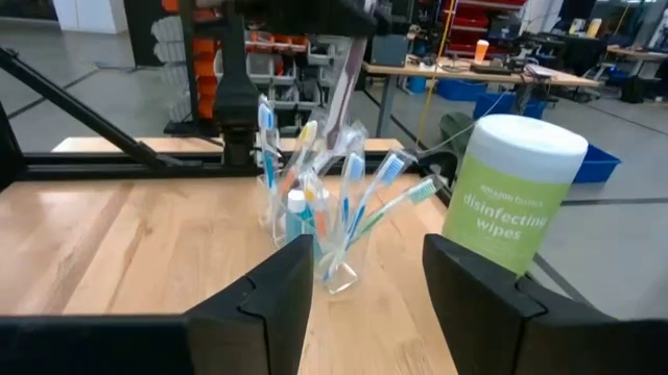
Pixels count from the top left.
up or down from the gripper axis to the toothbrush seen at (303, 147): down
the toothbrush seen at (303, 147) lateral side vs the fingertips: left
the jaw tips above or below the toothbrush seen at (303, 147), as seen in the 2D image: below
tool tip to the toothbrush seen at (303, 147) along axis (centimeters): 32.7
